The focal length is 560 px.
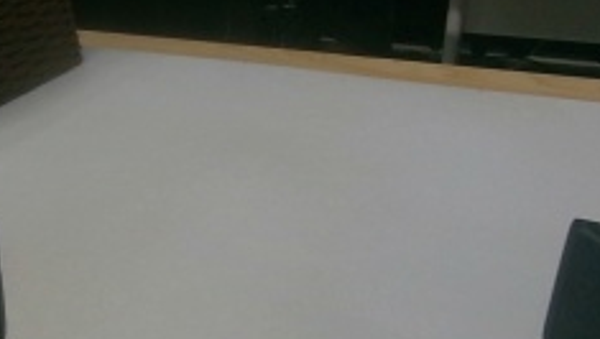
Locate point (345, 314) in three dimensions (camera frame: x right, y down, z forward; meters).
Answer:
(0.020, 0.064, 0.246)

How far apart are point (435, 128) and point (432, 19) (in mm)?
1545

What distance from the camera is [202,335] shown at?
0.23 metres

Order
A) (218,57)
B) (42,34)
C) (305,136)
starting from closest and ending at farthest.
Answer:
(305,136)
(42,34)
(218,57)

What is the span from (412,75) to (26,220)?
355mm

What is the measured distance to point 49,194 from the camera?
1.076ft

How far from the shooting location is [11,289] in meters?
0.26

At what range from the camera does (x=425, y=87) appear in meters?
0.45

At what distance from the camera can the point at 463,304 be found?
0.25 meters

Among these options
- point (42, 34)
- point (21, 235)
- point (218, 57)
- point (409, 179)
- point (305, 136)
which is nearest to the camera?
point (21, 235)

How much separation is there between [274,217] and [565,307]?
22.5 cm

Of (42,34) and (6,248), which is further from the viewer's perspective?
(42,34)

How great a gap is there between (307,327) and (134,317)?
79 mm

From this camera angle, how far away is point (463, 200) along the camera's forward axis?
32.1 centimetres

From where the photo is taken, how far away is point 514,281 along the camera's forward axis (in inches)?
10.43

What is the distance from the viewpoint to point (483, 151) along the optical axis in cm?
36.6

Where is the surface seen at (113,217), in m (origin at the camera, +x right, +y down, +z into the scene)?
(-0.107, 0.028, 0.307)

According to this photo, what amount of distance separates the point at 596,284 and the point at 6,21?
47.4 centimetres

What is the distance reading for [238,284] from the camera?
26.2cm

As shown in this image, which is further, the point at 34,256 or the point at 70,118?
the point at 70,118

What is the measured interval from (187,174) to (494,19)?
1.57m

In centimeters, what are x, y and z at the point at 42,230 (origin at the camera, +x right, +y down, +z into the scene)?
(-14.6, 3.4, 29.6)

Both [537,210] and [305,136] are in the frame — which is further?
[305,136]
